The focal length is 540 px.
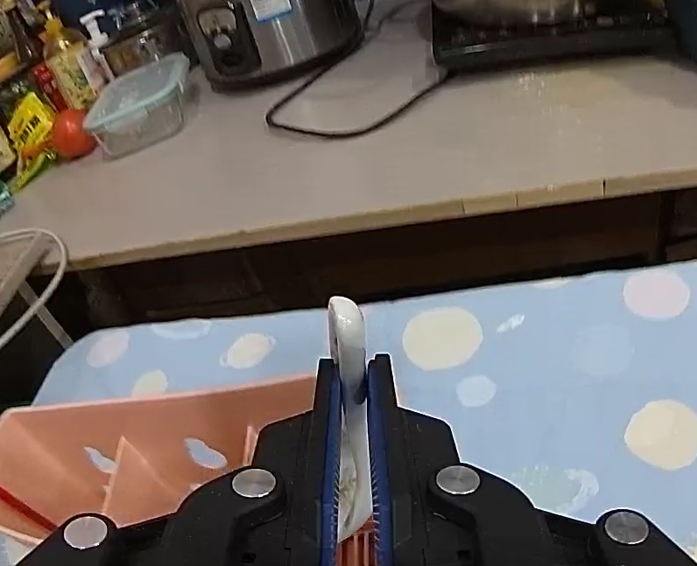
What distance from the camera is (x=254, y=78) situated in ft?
2.225

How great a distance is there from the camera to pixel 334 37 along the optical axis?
2.232ft

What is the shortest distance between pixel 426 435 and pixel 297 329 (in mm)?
326

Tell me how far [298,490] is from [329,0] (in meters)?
0.706

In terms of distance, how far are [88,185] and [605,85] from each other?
2.087ft

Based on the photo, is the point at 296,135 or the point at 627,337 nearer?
the point at 627,337

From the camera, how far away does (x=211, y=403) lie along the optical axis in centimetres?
19.7

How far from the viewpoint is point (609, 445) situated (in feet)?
0.879

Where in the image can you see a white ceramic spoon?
(349,355)

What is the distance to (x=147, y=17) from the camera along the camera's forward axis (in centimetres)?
82.5

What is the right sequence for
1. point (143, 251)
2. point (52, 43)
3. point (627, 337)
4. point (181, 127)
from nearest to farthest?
point (627, 337)
point (143, 251)
point (181, 127)
point (52, 43)

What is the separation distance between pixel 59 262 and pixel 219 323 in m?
0.228

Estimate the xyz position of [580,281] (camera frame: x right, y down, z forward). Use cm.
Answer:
(16.4, 0.1, 36.0)

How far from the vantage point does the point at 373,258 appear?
1.943 feet

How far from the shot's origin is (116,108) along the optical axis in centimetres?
64.1

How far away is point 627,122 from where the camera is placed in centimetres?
43.0

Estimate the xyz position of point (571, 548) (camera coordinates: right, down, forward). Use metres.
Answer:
(0.030, 0.037, 0.063)

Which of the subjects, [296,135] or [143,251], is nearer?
[143,251]
